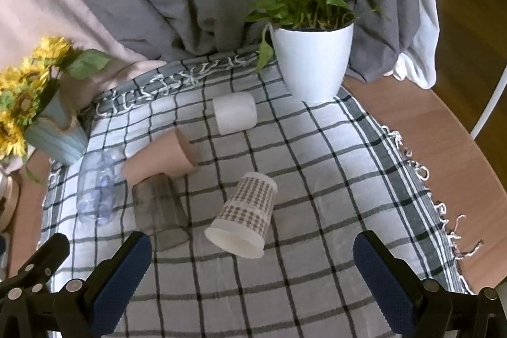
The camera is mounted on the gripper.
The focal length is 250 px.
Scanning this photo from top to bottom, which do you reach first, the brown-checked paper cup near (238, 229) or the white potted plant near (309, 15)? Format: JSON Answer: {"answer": "the white potted plant"}
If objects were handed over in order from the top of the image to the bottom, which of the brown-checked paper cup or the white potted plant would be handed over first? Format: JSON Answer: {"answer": "the white potted plant"}
